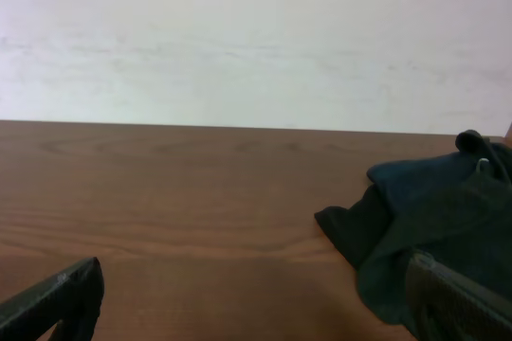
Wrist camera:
The depth of the fabric located at (x=464, y=204) is 30.0 cm.
The left/right displacement of the fabric located at (x=464, y=204) relative to the tool tip is 20.8 cm to the right.
